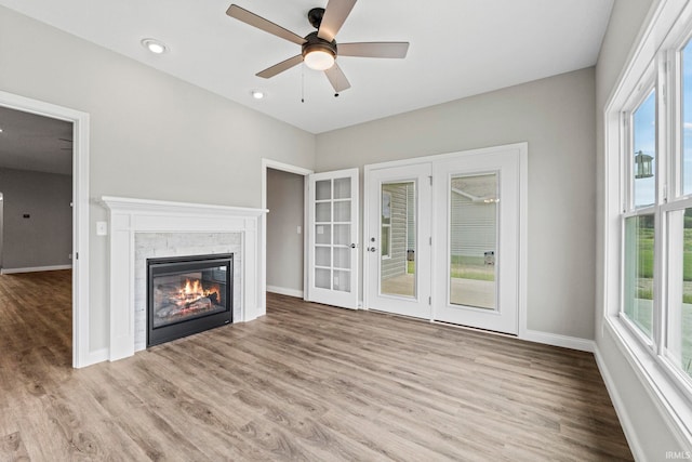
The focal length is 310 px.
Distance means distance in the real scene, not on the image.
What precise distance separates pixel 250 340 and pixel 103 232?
1.71 metres

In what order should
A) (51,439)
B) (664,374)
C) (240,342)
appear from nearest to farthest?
1. (664,374)
2. (51,439)
3. (240,342)

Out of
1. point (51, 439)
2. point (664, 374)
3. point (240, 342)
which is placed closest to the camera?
point (664, 374)

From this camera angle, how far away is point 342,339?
11.0ft

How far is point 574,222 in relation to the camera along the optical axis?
3092 millimetres

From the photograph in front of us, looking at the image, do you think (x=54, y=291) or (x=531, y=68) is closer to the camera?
(x=531, y=68)

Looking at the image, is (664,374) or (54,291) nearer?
(664,374)

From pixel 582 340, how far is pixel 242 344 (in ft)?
11.1

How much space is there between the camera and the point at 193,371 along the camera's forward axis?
8.41ft

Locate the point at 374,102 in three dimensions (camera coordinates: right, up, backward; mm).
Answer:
(362, 1627, -3936)

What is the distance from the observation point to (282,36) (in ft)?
7.20

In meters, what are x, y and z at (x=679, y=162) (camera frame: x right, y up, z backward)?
(1.46, 0.30, -1.37)

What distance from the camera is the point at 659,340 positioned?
4.85ft

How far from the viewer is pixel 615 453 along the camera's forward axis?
165cm

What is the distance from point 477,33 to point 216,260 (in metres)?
3.46

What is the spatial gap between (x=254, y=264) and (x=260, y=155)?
1.49 m

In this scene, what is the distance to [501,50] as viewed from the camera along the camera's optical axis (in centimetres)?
278

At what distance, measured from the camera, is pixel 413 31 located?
255 centimetres

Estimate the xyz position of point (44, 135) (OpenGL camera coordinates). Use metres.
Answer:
(-5.04, 1.59, -5.21)

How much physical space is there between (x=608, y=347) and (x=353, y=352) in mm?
2023

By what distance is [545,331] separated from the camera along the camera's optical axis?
3248 millimetres

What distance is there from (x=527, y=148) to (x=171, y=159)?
3798 millimetres

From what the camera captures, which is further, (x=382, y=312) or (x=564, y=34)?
(x=382, y=312)
